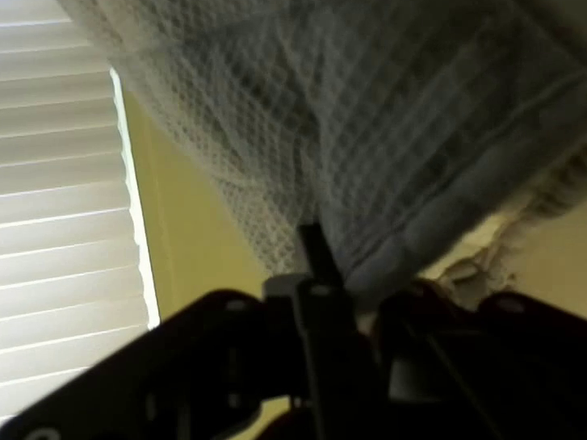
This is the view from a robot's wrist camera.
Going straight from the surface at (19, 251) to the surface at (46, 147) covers 77 mm.
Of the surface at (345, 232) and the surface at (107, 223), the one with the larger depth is the surface at (107, 223).
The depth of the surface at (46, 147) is 410 mm.
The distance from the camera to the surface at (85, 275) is 409 mm.
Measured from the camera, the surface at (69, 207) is 410 mm away.
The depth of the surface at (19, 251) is 394 mm.
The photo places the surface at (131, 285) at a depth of 421 mm.
